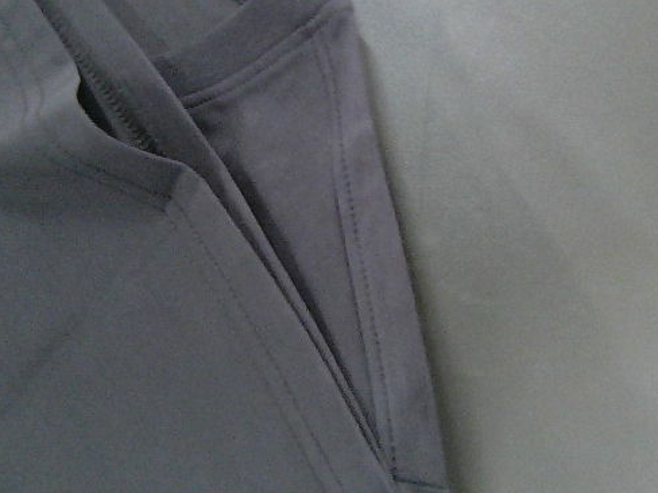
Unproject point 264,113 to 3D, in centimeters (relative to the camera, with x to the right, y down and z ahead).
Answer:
(-2.1, -4.4, 20.5)

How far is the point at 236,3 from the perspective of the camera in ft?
0.675

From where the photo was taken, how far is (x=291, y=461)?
188 mm

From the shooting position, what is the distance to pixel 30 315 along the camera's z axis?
0.219 m

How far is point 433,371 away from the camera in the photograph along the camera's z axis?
0.643ft

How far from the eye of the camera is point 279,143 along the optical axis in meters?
0.203

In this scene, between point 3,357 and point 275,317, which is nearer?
point 275,317

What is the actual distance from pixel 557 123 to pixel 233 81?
0.343 feet

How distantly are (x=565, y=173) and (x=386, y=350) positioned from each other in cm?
7.6

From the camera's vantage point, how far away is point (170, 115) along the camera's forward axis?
20.8 cm

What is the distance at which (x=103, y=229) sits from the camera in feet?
0.705

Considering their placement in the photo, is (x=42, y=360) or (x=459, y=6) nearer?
(x=459, y=6)

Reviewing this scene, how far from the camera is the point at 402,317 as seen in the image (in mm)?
186

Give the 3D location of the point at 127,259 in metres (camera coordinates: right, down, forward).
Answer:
(-0.068, 0.004, 0.212)

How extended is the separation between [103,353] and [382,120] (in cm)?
12.0

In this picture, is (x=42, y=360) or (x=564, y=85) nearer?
(x=564, y=85)

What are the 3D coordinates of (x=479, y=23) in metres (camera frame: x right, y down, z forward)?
(0.047, -0.069, 0.190)

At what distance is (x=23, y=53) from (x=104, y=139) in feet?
0.166

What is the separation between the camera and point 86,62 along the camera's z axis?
0.215 metres

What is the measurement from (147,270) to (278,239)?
46 millimetres

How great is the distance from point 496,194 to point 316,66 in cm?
7.1
